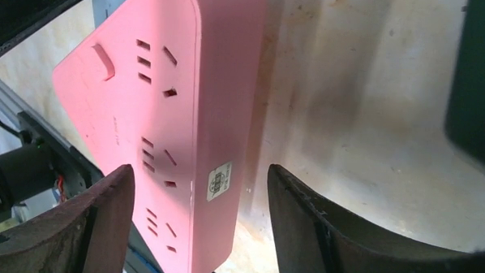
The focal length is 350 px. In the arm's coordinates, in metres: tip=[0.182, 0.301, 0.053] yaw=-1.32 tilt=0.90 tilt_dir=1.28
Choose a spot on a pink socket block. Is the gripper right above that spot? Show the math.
Pink socket block: pixel (183, 88)
Where the gripper would land: (201, 171)
Error right in the image ≈ 0.008 m (as if seen from straight overhead; perspective puts the point's pixel left of the landing spot)
Error up in the image ≈ 0.042 m
Image right, in the arm's axes = (cos(yaw), sin(yaw)) = (cos(-1.32), sin(-1.32)) = (0.248, -0.969)
Image up, in the arm's axes = (-sin(yaw), cos(yaw)) = (0.969, 0.248)
Move = error right × image right + error up × image up = 0.008 × (0.248, -0.969) + 0.042 × (0.969, 0.248) = (0.043, 0.003) m
Goal = tip + move = (0.182, 0.301) + (0.043, 0.003) = (0.225, 0.304) m
Distance to move = √(0.043² + 0.003²) = 0.043 m
Lined up (within 0.02 m)? 0.043 ≥ 0.02, so no
